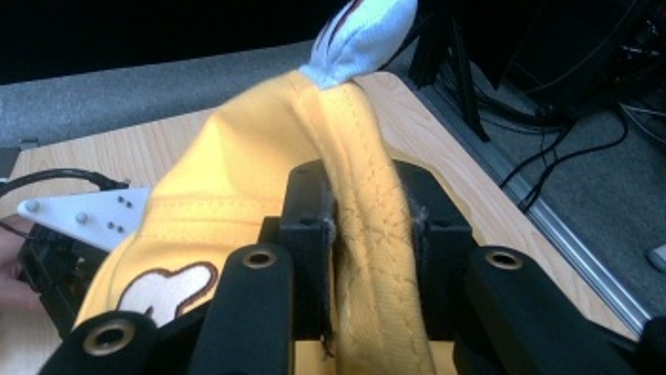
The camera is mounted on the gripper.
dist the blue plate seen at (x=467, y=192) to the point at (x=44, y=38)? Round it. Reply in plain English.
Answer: I don't see a blue plate.
please estimate depth for the point at (x=477, y=199)
Round it. Reply in plain English.
Answer: The depth is 49 centimetres.
Which is the more faraway one, the point at (x=128, y=228) or the point at (x=661, y=192)? Reply in plain English.
Answer: It would be the point at (x=661, y=192).
If I'm looking through this camera, how far away is the yellow cloth seen at (x=374, y=235)? Round it. Reply in plain English.
Answer: Roughly 8 centimetres.
